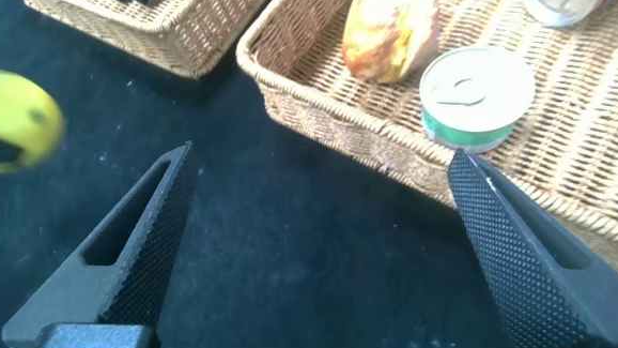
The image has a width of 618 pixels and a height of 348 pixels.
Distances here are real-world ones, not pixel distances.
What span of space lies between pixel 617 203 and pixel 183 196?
25.7cm

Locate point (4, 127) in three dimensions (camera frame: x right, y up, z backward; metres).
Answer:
(-0.186, 0.028, -0.203)

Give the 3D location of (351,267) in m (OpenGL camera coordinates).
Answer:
(0.029, -0.064, -0.241)

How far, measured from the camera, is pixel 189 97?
34.4 centimetres

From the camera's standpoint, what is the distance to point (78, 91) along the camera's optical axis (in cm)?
39.2

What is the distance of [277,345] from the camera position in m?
0.230

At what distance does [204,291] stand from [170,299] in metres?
0.029

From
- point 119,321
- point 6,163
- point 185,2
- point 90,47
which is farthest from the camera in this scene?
point 90,47

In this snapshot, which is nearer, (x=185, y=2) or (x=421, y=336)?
(x=421, y=336)

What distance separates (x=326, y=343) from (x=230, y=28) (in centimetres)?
30.3

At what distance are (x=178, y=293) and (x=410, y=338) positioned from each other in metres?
0.169

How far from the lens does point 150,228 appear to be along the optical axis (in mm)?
87

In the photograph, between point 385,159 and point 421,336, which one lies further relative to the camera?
point 385,159

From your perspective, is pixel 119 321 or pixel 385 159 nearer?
pixel 119 321

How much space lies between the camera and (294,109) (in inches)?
10.39

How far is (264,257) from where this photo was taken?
0.258m

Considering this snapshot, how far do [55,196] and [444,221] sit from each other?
0.356 meters

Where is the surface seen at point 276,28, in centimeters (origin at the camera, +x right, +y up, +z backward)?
(-2.6, 11.6, -27.6)

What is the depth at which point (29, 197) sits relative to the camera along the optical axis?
0.340 m

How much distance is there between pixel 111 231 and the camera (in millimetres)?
85

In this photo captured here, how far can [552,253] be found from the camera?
87mm

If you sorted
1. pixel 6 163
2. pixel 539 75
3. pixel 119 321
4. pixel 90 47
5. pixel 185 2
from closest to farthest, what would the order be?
pixel 119 321
pixel 6 163
pixel 539 75
pixel 185 2
pixel 90 47

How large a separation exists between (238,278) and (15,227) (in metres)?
0.249
